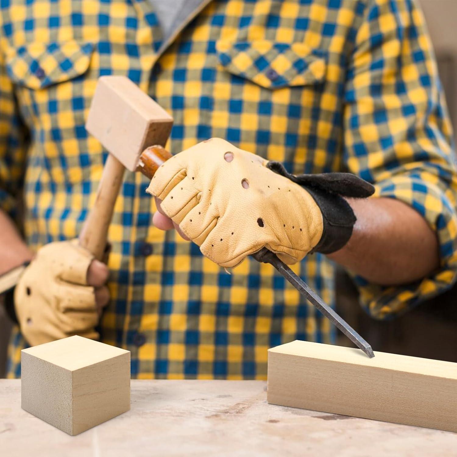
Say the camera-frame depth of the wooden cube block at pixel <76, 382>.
62.0 cm.

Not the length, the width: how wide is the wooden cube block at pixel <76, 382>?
7.1 cm.

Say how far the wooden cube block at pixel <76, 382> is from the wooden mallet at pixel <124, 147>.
21.1 cm.

